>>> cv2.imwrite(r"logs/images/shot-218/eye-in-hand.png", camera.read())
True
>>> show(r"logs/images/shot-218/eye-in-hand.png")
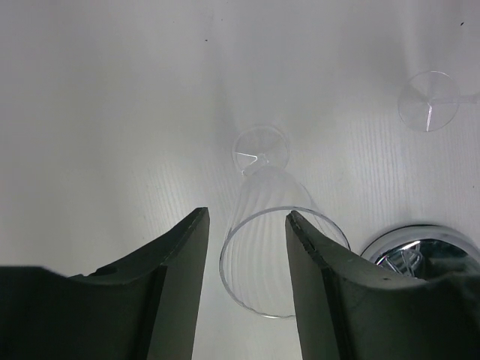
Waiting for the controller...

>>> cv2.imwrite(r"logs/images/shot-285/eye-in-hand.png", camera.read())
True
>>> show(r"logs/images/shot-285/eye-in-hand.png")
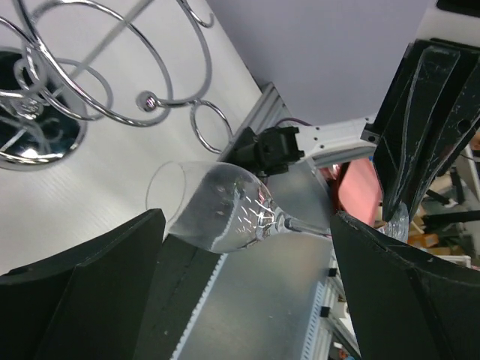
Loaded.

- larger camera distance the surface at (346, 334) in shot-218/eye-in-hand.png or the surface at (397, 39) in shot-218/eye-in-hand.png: the surface at (397, 39) in shot-218/eye-in-hand.png
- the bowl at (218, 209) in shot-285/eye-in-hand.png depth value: 232 mm
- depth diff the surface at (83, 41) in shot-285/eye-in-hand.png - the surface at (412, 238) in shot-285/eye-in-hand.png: -2753 mm
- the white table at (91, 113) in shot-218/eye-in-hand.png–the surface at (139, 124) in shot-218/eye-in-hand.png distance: 57 mm
